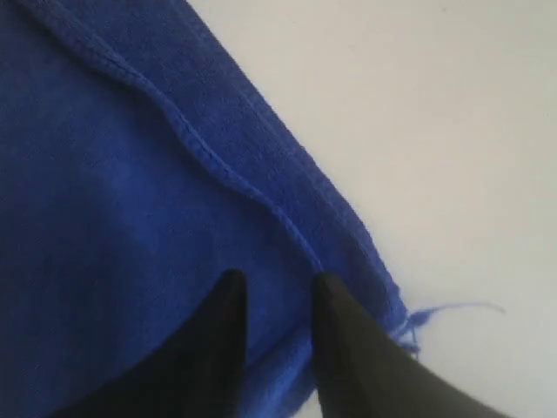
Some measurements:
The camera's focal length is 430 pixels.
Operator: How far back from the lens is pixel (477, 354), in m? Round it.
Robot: 0.15 m
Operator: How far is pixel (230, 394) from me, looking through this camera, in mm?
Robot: 94 mm
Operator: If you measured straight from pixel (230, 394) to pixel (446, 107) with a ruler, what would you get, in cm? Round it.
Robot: 14 cm
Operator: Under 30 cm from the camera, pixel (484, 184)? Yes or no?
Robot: Yes
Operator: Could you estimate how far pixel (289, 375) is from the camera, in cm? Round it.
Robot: 15 cm
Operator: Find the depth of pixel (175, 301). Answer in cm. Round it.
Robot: 16 cm
